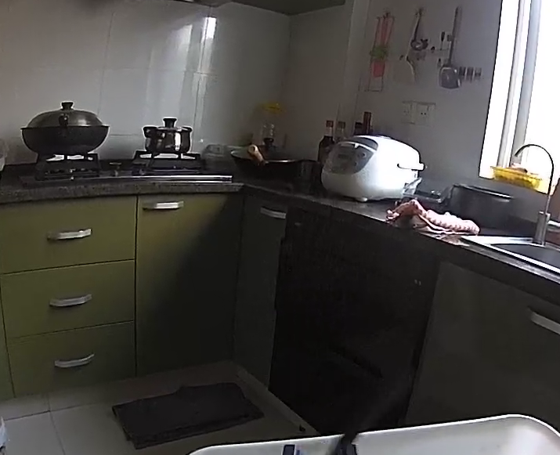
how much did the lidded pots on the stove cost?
can't tell from the photo

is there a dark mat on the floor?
yes, a dark mat is lying on the tiled floor.

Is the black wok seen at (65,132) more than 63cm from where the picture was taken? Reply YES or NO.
YES

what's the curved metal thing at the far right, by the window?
a sink faucet

